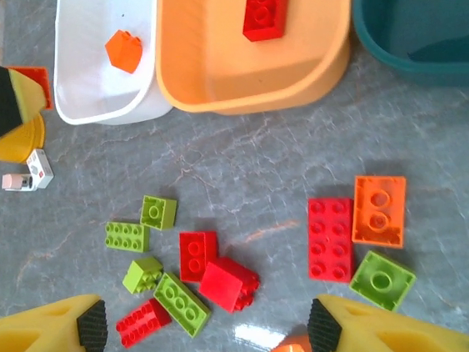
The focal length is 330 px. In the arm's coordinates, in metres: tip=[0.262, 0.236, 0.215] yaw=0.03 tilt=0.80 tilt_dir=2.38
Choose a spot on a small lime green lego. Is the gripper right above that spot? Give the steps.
Small lime green lego: pixel (381, 280)
Going straight down, the gripper lands at: (349, 251)
Gap right in the image: about 0.020 m
Gap up in the image: about -0.020 m
Image right, in the arm's axes = (cos(yaw), sin(yaw)) = (cos(0.03), sin(0.03)) = (1.000, 0.030)
Image up, in the arm's axes = (-sin(yaw), cos(yaw)) = (-0.030, 1.000)
Move = gap right * image right + gap up * image up = 0.020 * (1.000, 0.030) + (-0.020) * (-0.030, 1.000) = (0.021, -0.019) m
Goal = tip + move = (0.262, 0.236) + (0.021, -0.019) = (0.283, 0.217) m
Distance to move = sqrt(0.021^2 + (-0.019)^2) = 0.028 m
Lined up (within 0.02 m)? 0.028 >= 0.02, so no
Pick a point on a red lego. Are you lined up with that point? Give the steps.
Red lego: pixel (331, 260)
Going straight down, the gripper lands at: (349, 251)
Gap right in the image: about -0.013 m
Gap up in the image: about -0.009 m
Image right, in the arm's axes = (cos(yaw), sin(yaw)) = (cos(0.03), sin(0.03)) = (1.000, 0.030)
Image up, in the arm's axes = (-sin(yaw), cos(yaw)) = (-0.030, 1.000)
Move = gap right * image right + gap up * image up = -0.013 * (1.000, 0.030) + (-0.009) * (-0.030, 1.000) = (-0.013, -0.009) m
Goal = tip + move = (0.262, 0.236) + (-0.013, -0.009) = (0.249, 0.227) m
Distance to move = sqrt((-0.013)^2 + (-0.009)^2) = 0.016 m
Lined up (within 0.02 m)? 0.016 < 0.02, so yes
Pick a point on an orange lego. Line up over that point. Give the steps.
Orange lego: pixel (379, 195)
Going straight down, the gripper lands at: (349, 251)
Gap right in the image: about 0.022 m
Gap up in the image: about 0.040 m
Image right, in the arm's axes = (cos(yaw), sin(yaw)) = (cos(0.03), sin(0.03)) = (1.000, 0.030)
Image up, in the arm's axes = (-sin(yaw), cos(yaw)) = (-0.030, 1.000)
Move = gap right * image right + gap up * image up = 0.022 * (1.000, 0.030) + 0.040 * (-0.030, 1.000) = (0.021, 0.041) m
Goal = tip + move = (0.262, 0.236) + (0.021, 0.041) = (0.283, 0.277) m
Distance to move = sqrt(0.021^2 + 0.041^2) = 0.046 m
Already lined up (within 0.02 m)? 0.046 >= 0.02, so no
